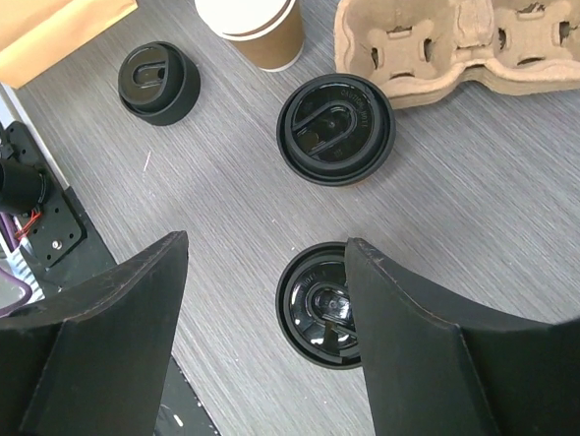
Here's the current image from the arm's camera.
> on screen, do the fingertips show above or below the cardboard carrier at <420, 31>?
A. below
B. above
A. below
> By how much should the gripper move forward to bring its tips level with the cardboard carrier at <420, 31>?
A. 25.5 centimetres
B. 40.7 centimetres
A. 25.5 centimetres
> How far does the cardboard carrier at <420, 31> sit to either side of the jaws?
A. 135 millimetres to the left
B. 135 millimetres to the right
B. 135 millimetres to the right
